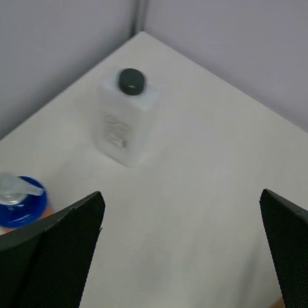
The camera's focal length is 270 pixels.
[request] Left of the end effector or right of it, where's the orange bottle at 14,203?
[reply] Left.
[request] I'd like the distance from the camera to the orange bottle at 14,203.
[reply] Approximately 9.2 inches.
